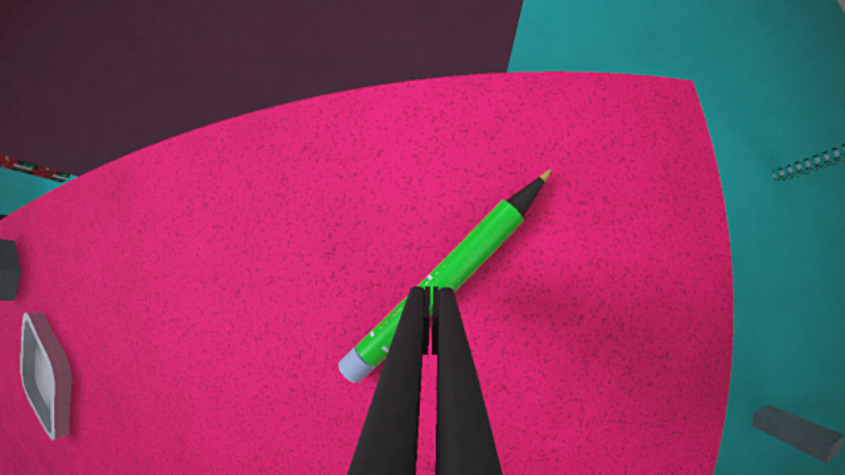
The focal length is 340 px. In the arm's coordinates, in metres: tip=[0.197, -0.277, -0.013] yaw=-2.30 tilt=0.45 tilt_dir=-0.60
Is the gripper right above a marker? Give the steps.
Marker: at (446, 275)
Where the gripper would land: (434, 299)
Gap right in the picture ≈ 0.004 m
Gap up in the picture ≈ 0.010 m
Picture right, in the arm's axes = (cos(yaw), sin(yaw)) = (cos(-2.30), sin(-2.30)) = (-0.666, -0.746)
Picture up, in the arm's axes = (-sin(yaw), cos(yaw)) = (0.746, -0.666)
Move = gap right · picture right + gap up · picture up = 0.004 · (-0.666, -0.746) + 0.010 · (0.746, -0.666) = (0.005, -0.010) m
New position = tip + move = (0.197, -0.277) + (0.005, -0.010) = (0.202, -0.287) m
Length of the move = √(0.005² + (-0.010)²) = 0.011 m
Lined up (within 0.02 m)? 0.011 < 0.02, so yes
